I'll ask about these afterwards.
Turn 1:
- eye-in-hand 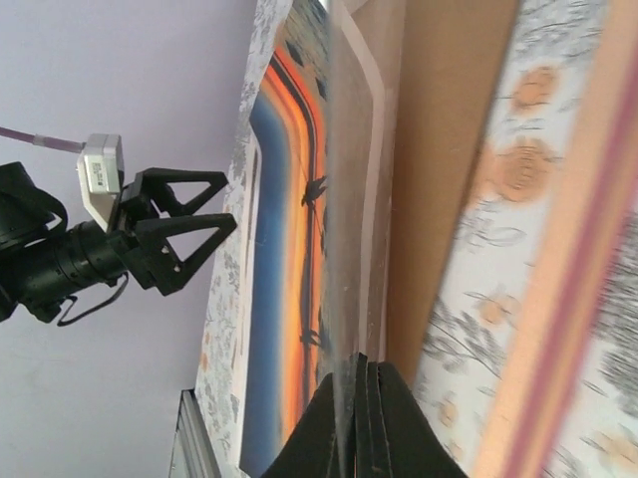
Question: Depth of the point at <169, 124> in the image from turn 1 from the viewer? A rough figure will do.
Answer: about 65cm

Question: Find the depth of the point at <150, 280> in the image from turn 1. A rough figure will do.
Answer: about 38cm

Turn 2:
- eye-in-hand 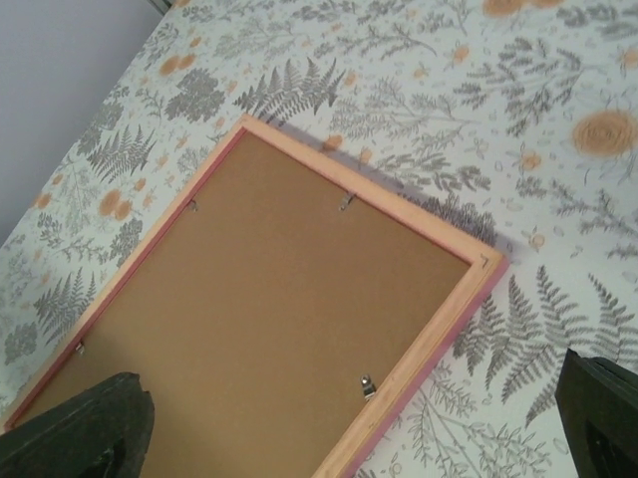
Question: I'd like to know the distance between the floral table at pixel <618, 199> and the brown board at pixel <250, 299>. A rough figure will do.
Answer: about 29cm

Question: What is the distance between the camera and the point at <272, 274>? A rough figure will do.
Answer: about 38cm

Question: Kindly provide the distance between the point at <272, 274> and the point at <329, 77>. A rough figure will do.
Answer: about 23cm

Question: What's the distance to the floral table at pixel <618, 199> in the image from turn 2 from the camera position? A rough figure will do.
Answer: about 27cm

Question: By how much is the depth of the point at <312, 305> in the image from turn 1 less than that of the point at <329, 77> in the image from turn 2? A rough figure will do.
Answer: 11cm

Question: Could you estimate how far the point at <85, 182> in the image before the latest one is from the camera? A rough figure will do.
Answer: about 36cm

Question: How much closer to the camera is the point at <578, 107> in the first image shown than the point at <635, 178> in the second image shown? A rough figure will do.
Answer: 10cm

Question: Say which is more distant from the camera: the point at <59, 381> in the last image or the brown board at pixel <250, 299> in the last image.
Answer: the point at <59, 381> in the last image

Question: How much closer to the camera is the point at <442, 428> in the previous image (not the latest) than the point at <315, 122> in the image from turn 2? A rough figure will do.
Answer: 23cm

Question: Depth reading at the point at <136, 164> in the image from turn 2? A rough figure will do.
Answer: about 60cm

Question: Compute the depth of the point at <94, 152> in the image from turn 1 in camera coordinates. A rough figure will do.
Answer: about 35cm

